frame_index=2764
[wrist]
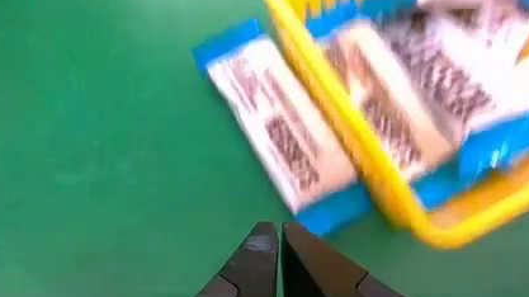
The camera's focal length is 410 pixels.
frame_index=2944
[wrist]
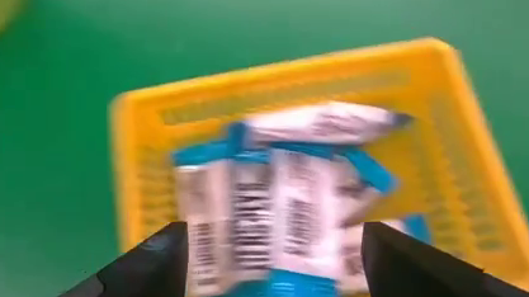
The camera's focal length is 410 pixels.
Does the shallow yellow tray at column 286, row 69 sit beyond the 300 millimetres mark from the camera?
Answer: No
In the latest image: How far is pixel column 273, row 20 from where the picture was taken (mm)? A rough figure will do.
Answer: Around 270 millimetres
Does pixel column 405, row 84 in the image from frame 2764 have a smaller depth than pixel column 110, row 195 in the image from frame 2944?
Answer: Yes
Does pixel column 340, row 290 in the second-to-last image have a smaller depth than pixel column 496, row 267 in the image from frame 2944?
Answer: Yes
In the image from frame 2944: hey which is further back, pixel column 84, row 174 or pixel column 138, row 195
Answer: Pixel column 84, row 174
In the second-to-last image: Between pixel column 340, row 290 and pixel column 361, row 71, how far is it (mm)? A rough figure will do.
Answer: Around 113 millimetres
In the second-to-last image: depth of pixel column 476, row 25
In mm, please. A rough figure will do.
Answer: Around 175 millimetres
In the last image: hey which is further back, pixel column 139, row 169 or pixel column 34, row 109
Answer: Pixel column 34, row 109
